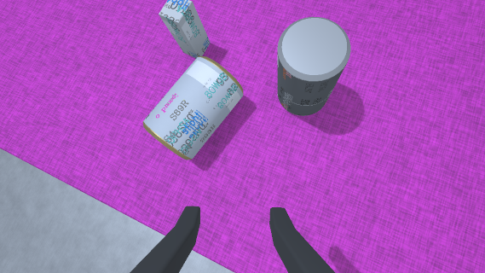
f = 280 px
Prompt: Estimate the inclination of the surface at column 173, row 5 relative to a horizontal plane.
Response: 0°

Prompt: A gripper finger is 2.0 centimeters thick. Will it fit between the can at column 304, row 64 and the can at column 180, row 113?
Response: yep

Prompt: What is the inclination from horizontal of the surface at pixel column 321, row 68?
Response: 0°

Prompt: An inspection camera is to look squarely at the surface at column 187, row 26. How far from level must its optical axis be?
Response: 0°

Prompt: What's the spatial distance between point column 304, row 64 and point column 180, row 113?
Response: 14.2 centimeters

